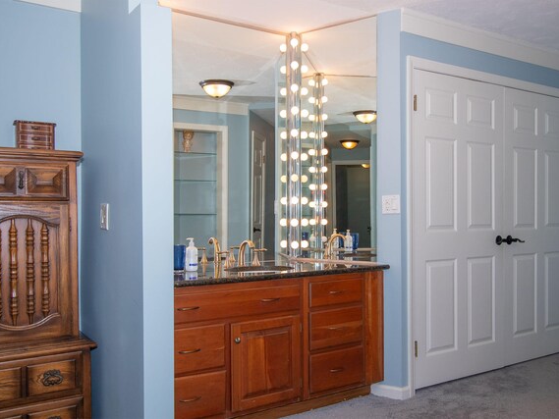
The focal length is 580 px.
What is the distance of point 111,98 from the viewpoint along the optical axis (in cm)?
267

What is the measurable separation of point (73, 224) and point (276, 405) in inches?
52.9

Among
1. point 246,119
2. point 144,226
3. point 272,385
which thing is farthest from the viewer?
point 246,119

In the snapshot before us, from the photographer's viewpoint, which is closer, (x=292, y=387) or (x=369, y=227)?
(x=292, y=387)

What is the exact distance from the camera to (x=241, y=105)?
3.43 m

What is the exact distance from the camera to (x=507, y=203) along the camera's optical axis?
12.9 feet

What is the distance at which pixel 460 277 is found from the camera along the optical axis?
366cm

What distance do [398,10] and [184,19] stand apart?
47.7 inches

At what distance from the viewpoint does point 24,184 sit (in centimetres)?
269

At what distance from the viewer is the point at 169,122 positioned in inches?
94.4

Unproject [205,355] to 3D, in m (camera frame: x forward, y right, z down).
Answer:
(2.67, -0.34, 0.67)

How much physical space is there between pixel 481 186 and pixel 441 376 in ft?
4.02

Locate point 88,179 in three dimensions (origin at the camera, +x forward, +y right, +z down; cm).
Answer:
(302, -99, -16)

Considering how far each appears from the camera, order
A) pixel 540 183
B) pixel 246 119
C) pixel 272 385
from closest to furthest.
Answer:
pixel 272 385 < pixel 246 119 < pixel 540 183

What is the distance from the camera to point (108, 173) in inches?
107

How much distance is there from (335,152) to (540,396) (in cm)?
187

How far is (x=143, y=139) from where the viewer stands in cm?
234

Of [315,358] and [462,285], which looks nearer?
[315,358]

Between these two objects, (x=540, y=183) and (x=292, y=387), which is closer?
(x=292, y=387)

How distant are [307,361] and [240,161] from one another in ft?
3.88

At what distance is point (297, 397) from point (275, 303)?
1.68 ft

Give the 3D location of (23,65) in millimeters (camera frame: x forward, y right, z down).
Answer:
(2968, -1302, -733)

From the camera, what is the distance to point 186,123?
3.19 metres
